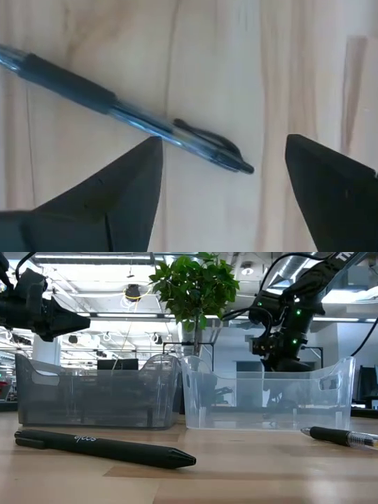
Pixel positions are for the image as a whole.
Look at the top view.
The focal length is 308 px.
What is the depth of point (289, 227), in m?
0.20
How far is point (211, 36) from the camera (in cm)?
16.4
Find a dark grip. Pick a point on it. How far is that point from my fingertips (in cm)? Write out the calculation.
Where the fingertips would meet: at (225, 145), depth ≈ 10.9 cm
Dark grip: at (71, 85), depth ≈ 13.3 cm
Forward = object depth − fingertip depth = 13.3 − 10.9 = 2.4 cm
Right of the fingertips ≈ -6.5 cm
Down from the fingertips ≈ -2.2 cm
Distance = √(forward² + right² + down²) = √(2.4² + (-6.5)² + (-2.2)²) = 7.3 cm
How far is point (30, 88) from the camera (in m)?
0.13
